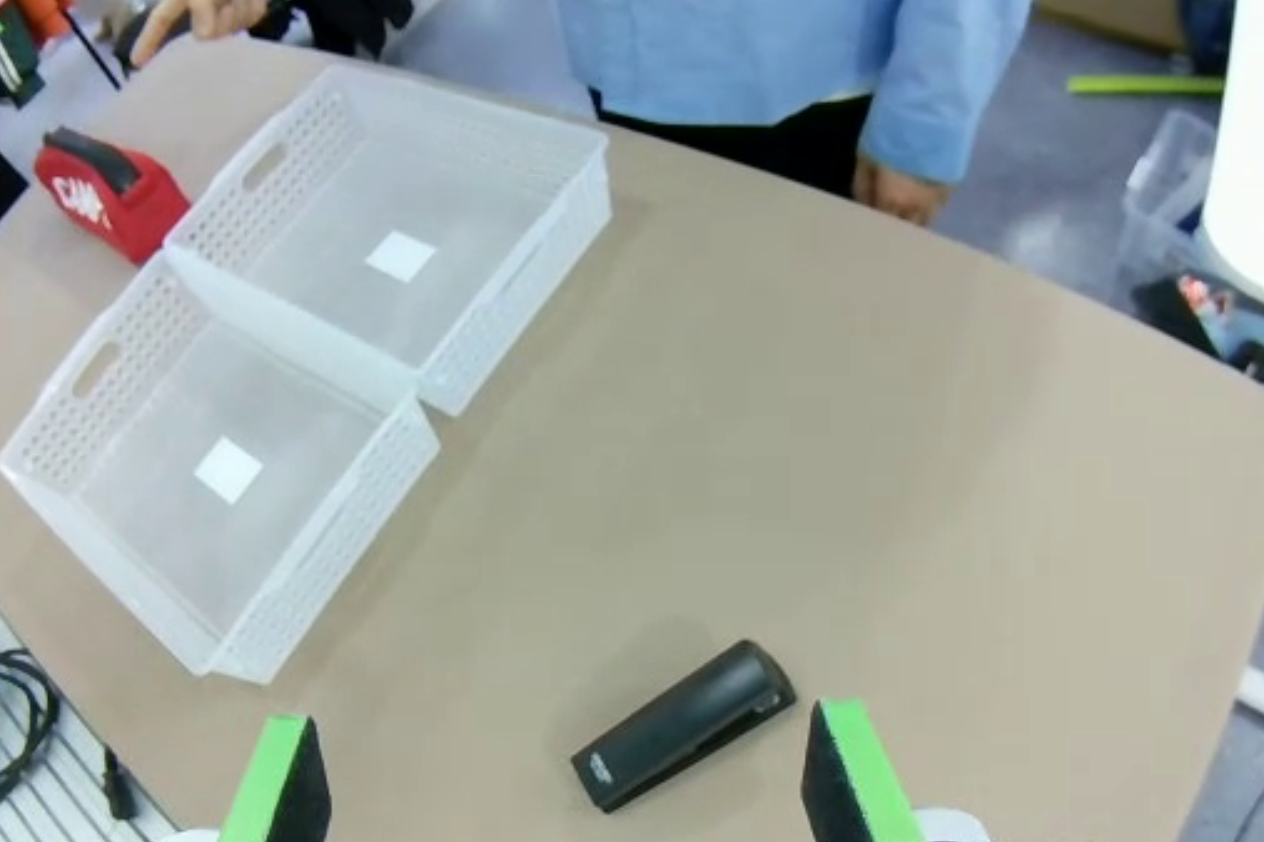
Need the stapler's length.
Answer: ~11.6 cm
